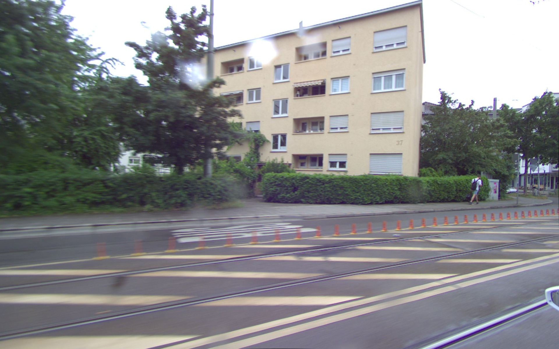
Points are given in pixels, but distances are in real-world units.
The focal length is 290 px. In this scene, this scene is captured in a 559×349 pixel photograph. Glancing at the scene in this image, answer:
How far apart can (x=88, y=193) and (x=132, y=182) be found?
145cm

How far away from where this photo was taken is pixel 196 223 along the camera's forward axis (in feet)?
30.8

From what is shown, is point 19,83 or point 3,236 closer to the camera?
point 3,236

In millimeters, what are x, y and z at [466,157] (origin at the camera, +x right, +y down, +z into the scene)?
(16021, -1586, 24788)

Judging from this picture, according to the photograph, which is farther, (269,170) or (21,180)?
(269,170)

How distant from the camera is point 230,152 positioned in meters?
25.7

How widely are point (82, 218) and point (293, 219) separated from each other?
691cm

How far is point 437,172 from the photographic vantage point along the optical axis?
22260 mm

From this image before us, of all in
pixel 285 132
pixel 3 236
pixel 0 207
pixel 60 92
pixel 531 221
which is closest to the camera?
pixel 3 236

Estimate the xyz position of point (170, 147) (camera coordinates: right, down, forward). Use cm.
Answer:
(-449, -112, 1160)

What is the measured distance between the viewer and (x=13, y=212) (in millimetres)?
9240

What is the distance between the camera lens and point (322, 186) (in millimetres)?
16044

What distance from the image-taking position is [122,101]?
34.2 feet

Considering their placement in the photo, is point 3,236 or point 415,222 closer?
point 3,236

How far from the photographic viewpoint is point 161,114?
982cm

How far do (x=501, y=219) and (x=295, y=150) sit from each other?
47.0 feet

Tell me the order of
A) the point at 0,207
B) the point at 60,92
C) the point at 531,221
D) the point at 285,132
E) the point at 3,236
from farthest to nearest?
1. the point at 285,132
2. the point at 60,92
3. the point at 531,221
4. the point at 0,207
5. the point at 3,236

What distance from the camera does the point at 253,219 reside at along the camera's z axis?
10.3 m

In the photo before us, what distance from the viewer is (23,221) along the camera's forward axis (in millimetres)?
8241

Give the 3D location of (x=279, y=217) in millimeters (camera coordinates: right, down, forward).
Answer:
(-83, 1474, 10747)

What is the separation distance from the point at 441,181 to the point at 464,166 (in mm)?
10147

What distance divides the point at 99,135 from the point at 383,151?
18597 mm

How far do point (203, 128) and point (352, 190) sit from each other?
880 centimetres
